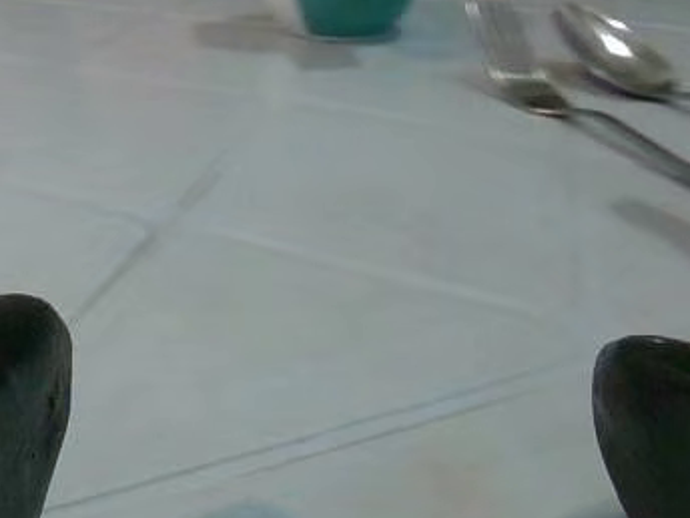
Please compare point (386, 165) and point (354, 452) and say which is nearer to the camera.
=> That would be point (354, 452).
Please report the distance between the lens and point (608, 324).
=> 7.8 inches from the camera.
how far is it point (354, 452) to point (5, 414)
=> Approximately 3.5 inches.
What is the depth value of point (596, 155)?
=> Estimated at 11.3 inches.
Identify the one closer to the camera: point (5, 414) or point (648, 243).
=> Point (5, 414) is closer to the camera.
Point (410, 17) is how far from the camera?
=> Close to 17.8 inches.
